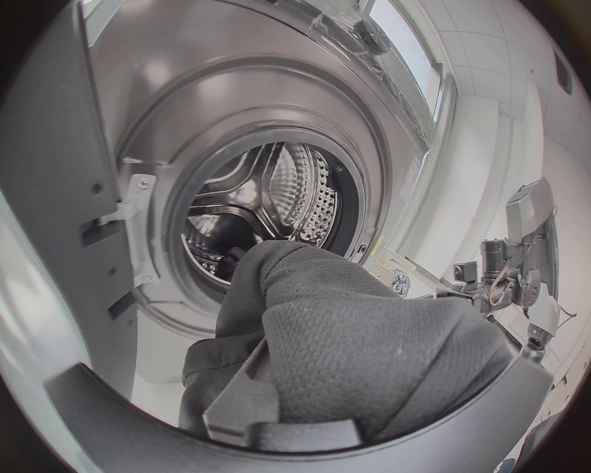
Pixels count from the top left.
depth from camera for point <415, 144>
It's about 0.261 meters away.
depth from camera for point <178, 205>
It's about 0.135 meters away.
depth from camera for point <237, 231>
It's about 0.497 meters away.
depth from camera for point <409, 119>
It's about 0.216 meters away.
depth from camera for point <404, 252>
It's about 1.959 meters away.
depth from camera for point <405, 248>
It's about 1.944 meters away.
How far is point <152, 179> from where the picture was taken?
Roughly 0.114 meters from the viewpoint.
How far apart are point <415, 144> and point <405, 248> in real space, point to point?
Roughly 2.141 meters.
